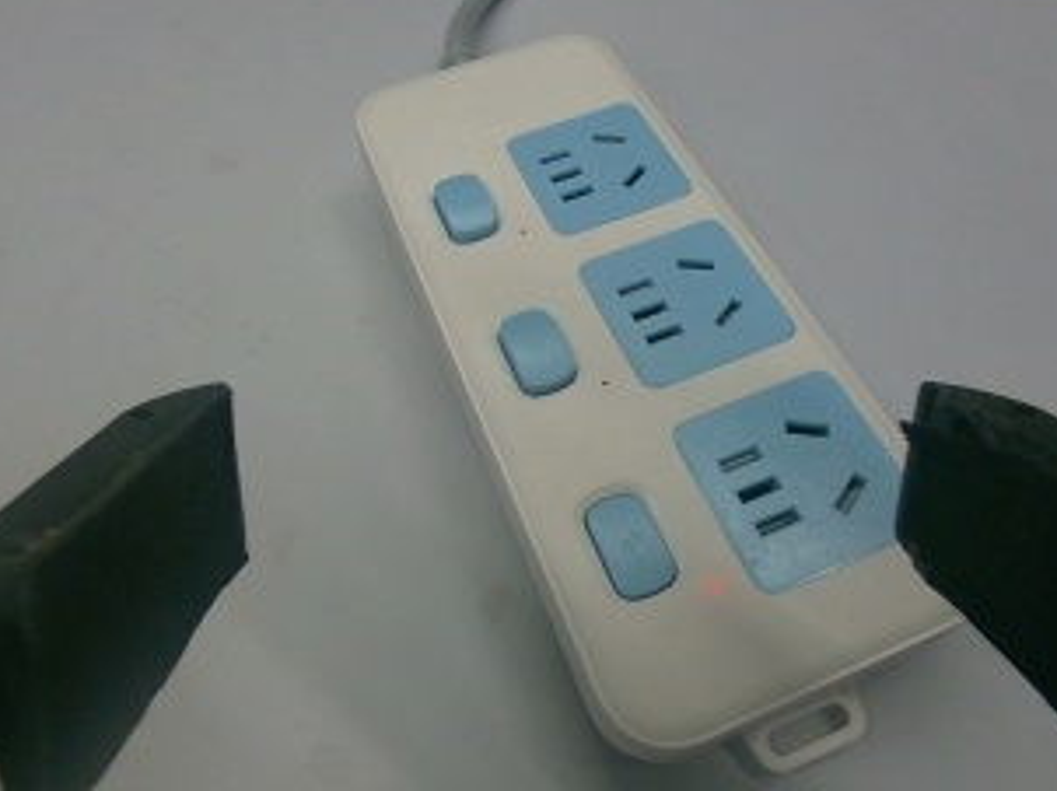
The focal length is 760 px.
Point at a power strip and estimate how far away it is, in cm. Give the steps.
Pixel: (638, 386)
Edge pixels: (496, 466), (824, 334)
Size in the image = √((824 - 496)² + (466 - 334)²) = 354 px
Real size ≈ 7.0 cm
Depth = focal length · real size / size in the image = 760 · 7.0 / 354 = 15.0 cm
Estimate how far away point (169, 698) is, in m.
0.149
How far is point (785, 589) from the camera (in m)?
0.125
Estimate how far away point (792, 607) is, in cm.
12.4
